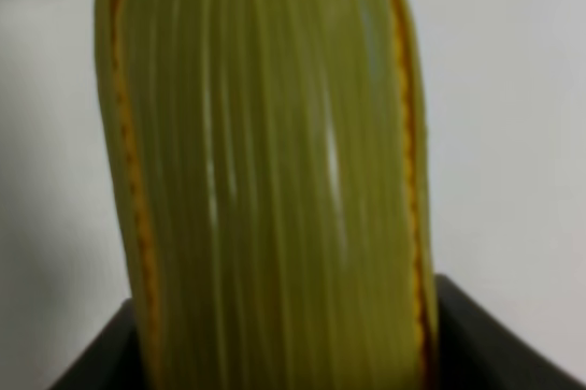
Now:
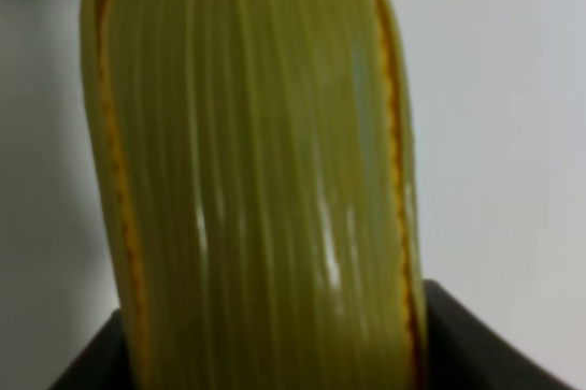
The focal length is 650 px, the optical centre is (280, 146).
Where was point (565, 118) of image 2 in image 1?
[553, 13]
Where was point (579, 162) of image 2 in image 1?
[579, 52]
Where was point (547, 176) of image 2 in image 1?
[547, 73]
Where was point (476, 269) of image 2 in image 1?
[491, 176]
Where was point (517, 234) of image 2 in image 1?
[527, 135]
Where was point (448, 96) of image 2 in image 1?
[421, 21]
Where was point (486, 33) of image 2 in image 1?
out of view
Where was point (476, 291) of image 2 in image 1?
[496, 197]
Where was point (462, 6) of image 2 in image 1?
out of view
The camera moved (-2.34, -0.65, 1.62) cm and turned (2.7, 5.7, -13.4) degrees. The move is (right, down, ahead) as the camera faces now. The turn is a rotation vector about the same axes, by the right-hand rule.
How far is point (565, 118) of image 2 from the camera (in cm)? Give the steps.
Match in image 1: (553, 13)
Lens distortion: small
Corrected for the turn = (553, 13) rotated by (-2.7, -5.7, 13.4) degrees = (497, 105)
Shift in x = 497 - 565 = -68 px
Pixels from centre = 497 - 280 = 217 px
Depth = (focal length × move right - pixels from centre × move ahead) / shift = (650 × (-2.34) - 217 × 1.62) / (-68) = (-1521 - 351.54) / (-68) = -1872.54 / (-68) = 27.5 cm
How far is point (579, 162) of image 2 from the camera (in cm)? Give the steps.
Match in image 1: (579, 52)
Lens distortion: small
Corrected for the turn = (579, 52) rotated by (-2.7, -5.7, 13.4) degrees = (513, 147)
Shift in x = 513 - 579 = -66 px
Pixels from centre = 513 - 280 = 233 px
Depth = (focal length × move right - pixels from centre × move ahead) / shift = (650 × (-2.34) - 233 × 1.62) / (-66) = (-1521 - 377.46) / (-66) = -1898.46 / (-66) = 28.8 cm
